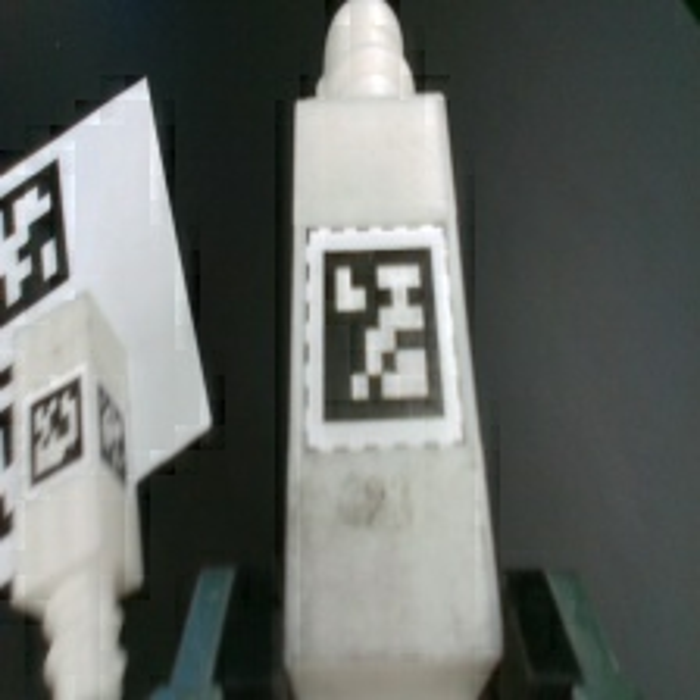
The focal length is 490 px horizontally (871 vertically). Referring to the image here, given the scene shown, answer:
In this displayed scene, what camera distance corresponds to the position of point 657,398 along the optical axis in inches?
7.39

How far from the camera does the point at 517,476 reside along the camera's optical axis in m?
0.19

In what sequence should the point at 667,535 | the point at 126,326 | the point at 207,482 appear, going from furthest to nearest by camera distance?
1. the point at 126,326
2. the point at 207,482
3. the point at 667,535

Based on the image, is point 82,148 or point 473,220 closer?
point 473,220

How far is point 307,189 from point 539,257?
0.480 ft

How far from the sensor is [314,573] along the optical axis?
0.241ft

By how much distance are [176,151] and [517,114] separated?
6.58 inches

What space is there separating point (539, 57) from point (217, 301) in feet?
0.55

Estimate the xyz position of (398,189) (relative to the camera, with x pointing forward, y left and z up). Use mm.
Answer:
(92, -8, 16)

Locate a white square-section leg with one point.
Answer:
(376,345)

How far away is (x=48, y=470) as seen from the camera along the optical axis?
0.571 feet

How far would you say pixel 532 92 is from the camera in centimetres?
23.6

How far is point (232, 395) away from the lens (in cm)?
20.8

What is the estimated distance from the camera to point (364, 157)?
0.10 meters

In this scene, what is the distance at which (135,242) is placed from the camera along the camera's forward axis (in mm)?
236

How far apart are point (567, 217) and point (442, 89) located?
0.07 metres

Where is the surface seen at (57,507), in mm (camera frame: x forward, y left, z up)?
(170, 102, -31)

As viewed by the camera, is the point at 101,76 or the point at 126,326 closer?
the point at 126,326
